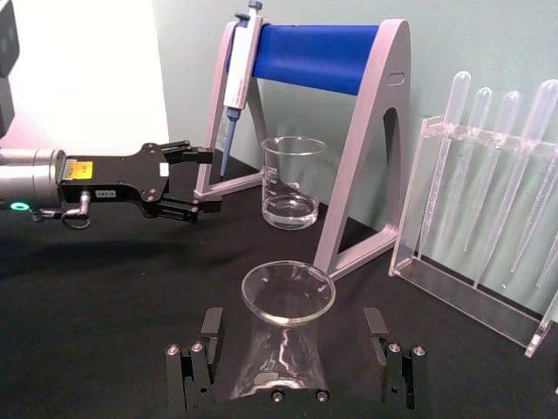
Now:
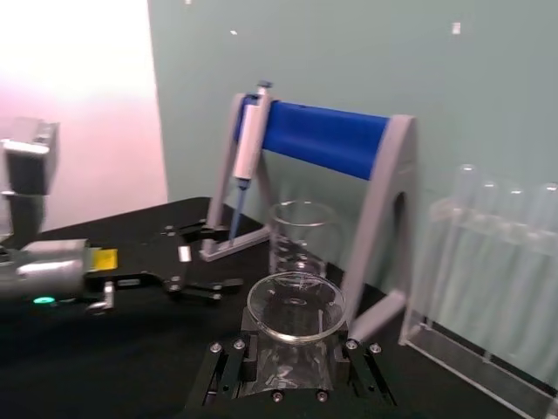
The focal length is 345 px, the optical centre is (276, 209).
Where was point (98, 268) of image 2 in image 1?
[74, 177]
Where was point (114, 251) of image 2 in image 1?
[91, 163]
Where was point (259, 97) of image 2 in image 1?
[248, 18]
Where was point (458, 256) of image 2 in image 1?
[452, 184]
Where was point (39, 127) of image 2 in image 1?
out of view
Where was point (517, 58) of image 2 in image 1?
out of view
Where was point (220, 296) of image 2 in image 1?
[198, 209]
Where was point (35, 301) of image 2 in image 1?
[12, 207]
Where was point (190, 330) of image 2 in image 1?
[176, 256]
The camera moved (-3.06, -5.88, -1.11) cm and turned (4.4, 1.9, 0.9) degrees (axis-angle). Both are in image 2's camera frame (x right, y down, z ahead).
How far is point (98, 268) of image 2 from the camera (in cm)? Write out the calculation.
Match in image 1: (74, 177)
Lens distortion: small
Corrected for the turn = (74, 177) rotated by (-4.4, -1.9, -0.9) degrees = (59, 207)
Shift in y = 207 - 268 = -61 px
Pixels from centre = 207 - 209 = -2 px
Depth = (focal length * move down - pixels from centre * move ahead) / shift = (345 * (-5.88) - (-2) * (-1.11)) / (-61) = (-2028.6 - 2.22) / (-61) = -2030.82 / (-61) = 33.3 cm
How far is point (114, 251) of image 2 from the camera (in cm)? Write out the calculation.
Match in image 1: (91, 163)
Lens distortion: small
Corrected for the turn = (91, 163) rotated by (-4.4, -1.9, -0.9) degrees = (77, 192)
Shift in y = 192 - 251 = -59 px
Pixels from centre = 192 - 209 = -17 px
Depth = (focal length * move down - pixels from centre * move ahead) / shift = (345 * (-5.88) - (-17) * (-1.11)) / (-59) = (-2028.6 - 18.87) / (-59) = -2047.47 / (-59) = 34.7 cm
